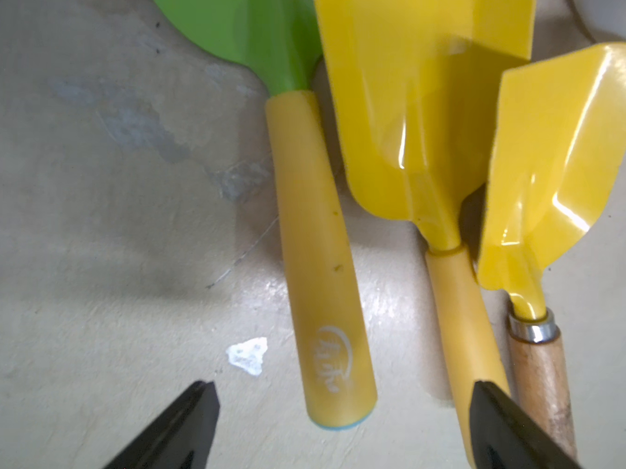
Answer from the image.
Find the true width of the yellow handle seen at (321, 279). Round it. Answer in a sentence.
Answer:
The span of the yellow handle seen at (321, 279) from edge to edge is 2 cm.
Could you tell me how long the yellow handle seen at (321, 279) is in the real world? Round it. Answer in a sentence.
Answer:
The object referred to as the yellow handle seen at (321, 279) is roughly 10 cm long.
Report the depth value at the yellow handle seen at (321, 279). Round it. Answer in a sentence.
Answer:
The range from the camera to the yellow handle seen at (321, 279) is 10 cm.
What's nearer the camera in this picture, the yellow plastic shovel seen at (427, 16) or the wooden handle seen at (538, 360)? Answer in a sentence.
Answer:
In the depth comparison of the yellow plastic shovel seen at (427, 16) and the wooden handle seen at (538, 360), the closer one is the yellow plastic shovel.
